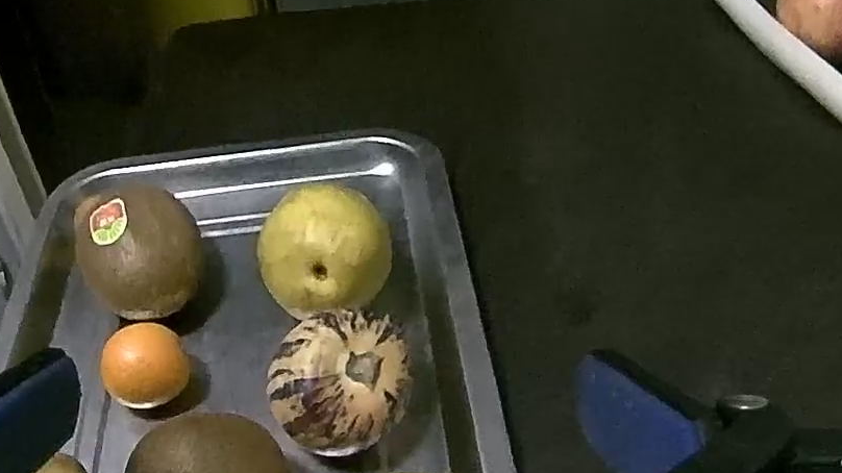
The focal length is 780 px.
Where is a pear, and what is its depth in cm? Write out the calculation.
Location: (323, 249)
Endpoints: (256, 260), (390, 237)
Size in pixels = sqrt((390 - 256)^2 + (260 - 237)^2) = 136 px
True size ≈ 5.5 cm
Depth = focal length * true size / size in pixels = 780 * 5.5 / 136 = 31.5 cm
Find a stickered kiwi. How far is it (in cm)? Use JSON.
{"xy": [139, 249], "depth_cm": 32.8}
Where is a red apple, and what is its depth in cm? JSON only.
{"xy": [823, 11], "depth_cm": 42.1}
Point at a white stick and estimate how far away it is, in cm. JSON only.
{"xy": [821, 77], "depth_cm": 39.8}
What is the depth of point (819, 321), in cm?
29.1
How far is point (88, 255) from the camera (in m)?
0.34
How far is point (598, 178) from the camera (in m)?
0.39
